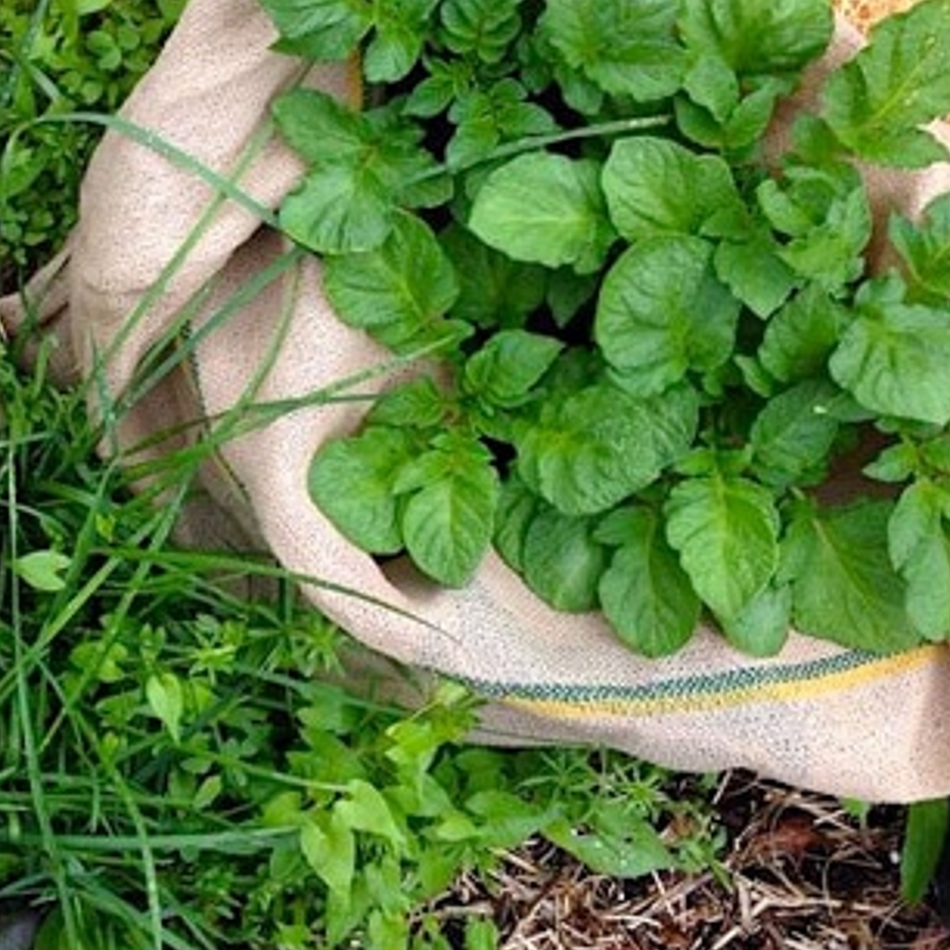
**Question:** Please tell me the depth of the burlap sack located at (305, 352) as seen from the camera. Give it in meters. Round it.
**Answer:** 1.3 meters.

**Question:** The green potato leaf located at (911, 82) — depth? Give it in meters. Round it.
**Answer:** 1.2 meters.

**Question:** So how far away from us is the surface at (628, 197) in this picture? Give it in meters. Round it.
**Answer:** 1.3 meters.

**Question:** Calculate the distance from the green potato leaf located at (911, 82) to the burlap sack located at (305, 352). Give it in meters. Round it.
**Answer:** 0.3 meters.

